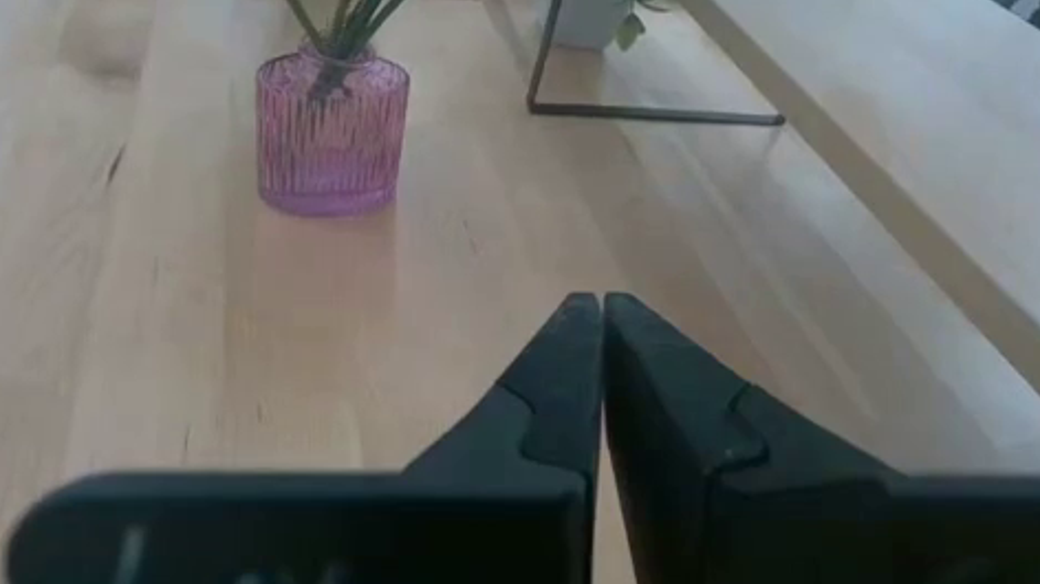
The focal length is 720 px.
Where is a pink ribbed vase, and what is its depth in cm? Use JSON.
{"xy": [327, 133], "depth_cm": 31.0}
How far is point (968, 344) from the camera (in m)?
0.381
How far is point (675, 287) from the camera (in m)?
0.364
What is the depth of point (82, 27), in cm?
42.5
